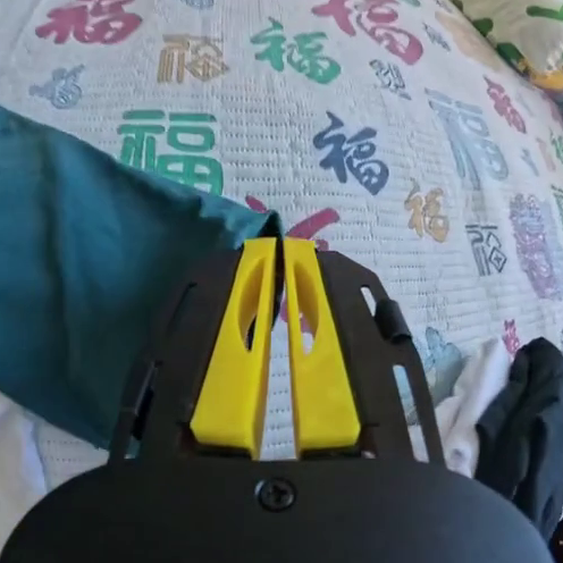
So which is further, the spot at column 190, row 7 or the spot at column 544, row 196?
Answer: spot at column 544, row 196
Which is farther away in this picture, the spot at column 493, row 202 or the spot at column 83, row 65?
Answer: spot at column 493, row 202
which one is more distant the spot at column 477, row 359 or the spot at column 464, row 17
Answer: spot at column 464, row 17
